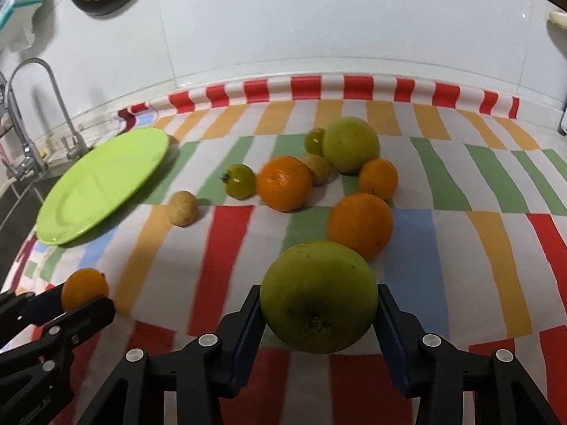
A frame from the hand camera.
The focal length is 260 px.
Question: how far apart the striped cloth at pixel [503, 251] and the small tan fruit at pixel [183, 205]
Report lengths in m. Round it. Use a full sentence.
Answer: The straight-line distance between the striped cloth at pixel [503, 251] and the small tan fruit at pixel [183, 205] is 0.25 meters.

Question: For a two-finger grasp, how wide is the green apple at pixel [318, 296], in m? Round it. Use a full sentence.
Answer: The width across the green apple at pixel [318, 296] works out to 0.05 meters.

